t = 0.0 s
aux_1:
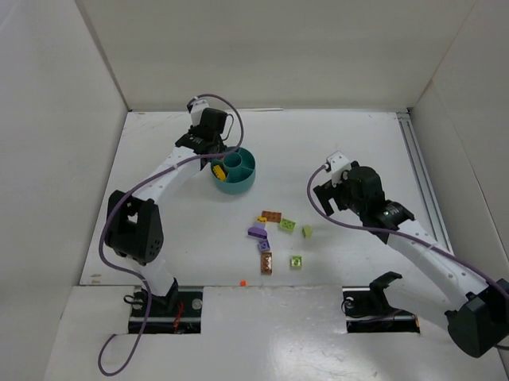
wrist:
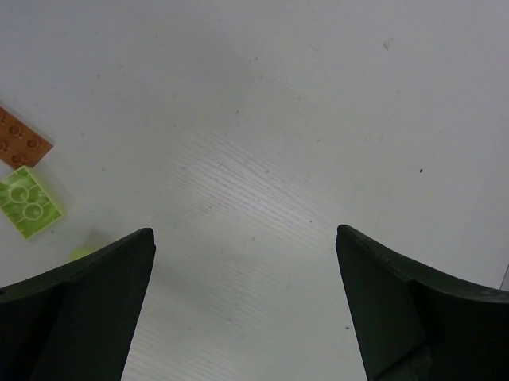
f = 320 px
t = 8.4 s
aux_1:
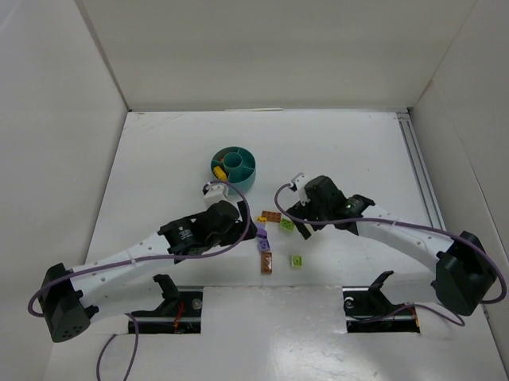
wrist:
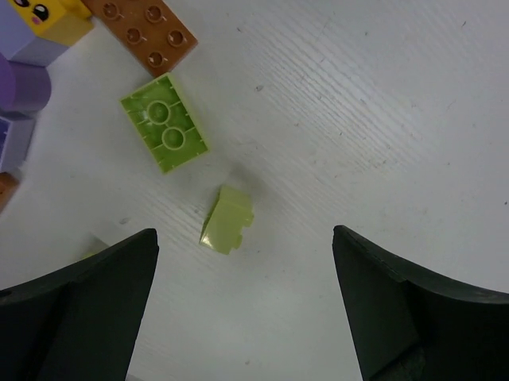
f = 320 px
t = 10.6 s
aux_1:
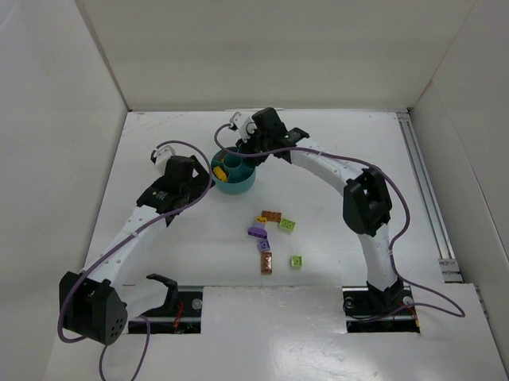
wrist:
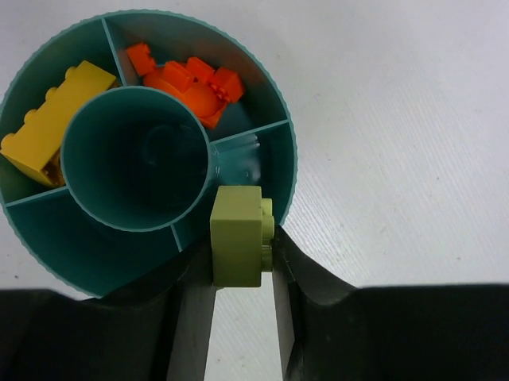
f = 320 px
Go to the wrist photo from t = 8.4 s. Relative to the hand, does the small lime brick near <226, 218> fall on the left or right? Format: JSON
{"result": "left"}
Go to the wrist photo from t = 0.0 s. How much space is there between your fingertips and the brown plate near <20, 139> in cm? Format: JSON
{"result_cm": 21.3}
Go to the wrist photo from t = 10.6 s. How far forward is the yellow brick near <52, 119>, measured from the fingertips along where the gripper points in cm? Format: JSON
{"result_cm": 4.4}
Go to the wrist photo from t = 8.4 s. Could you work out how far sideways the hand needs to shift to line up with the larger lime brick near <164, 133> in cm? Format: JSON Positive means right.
{"right_cm": -4.6}
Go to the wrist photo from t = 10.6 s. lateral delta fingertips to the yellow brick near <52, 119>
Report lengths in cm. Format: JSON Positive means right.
{"right_cm": -9.4}
